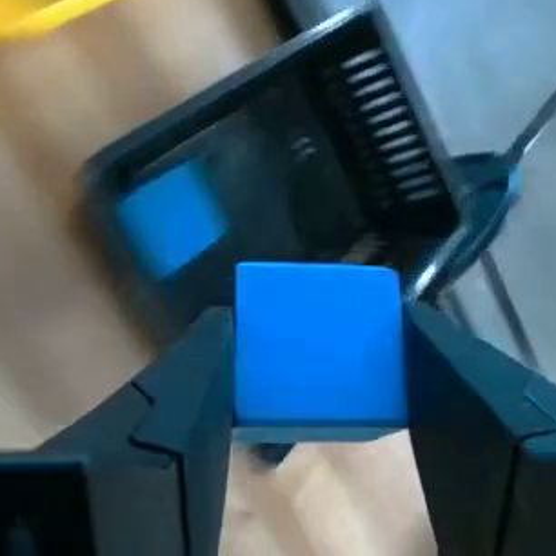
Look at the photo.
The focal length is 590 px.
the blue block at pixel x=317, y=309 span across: 27mm
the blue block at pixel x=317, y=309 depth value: 95mm
